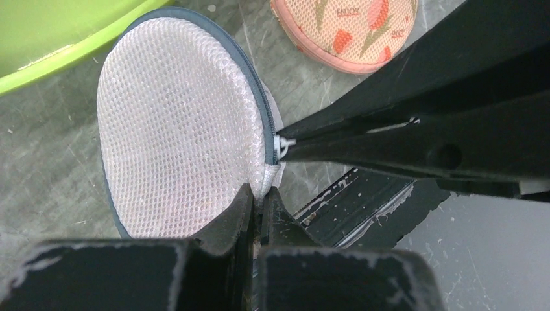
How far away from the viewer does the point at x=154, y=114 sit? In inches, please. 7in
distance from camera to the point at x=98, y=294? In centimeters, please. 3cm
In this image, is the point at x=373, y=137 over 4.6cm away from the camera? yes
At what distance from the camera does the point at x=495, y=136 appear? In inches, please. 3in
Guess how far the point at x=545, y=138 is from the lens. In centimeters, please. 6cm
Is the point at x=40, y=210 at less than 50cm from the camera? yes
